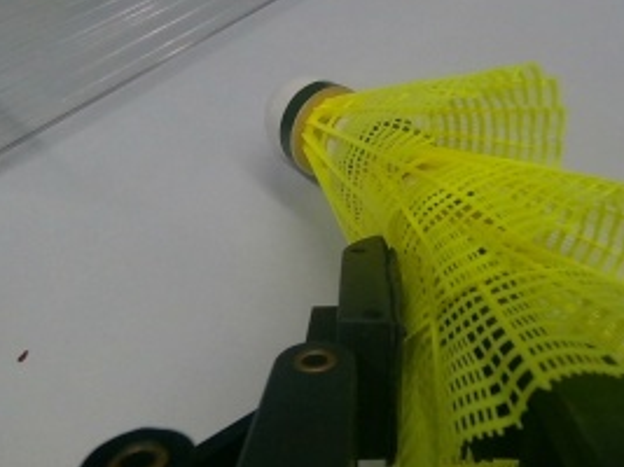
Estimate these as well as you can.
Looking at this photo, would you say the point at column 386, row 19 is nearer to the camera than the point at column 1, row 234? Yes or no?
No.
What's the distance from my viewpoint to the point at column 615, row 71? Reply in plain English.
7.0in from the camera.
Looking at this photo, what's the depth of the point at column 417, row 43? Reply in plain English.
Depth: 7.8in.
Report the depth value at the point at column 47, row 155. Reply in plain English.
Depth: 6.9in.
I'd like the distance from the camera to the point at column 576, row 94. Reply in plain English.
About 6.8in from the camera.
Checking: how far is the point at column 141, row 141 from my camera right now? Reply in plain English.
Close to 6.9in.
How far is the point at column 47, row 155 from the point at column 615, row 71? Reply in plain English.
7.9in or so.
Let me check the distance from the point at column 576, row 94 to the point at column 1, row 234. Reply in plain English.
Best guess: 7.5in.
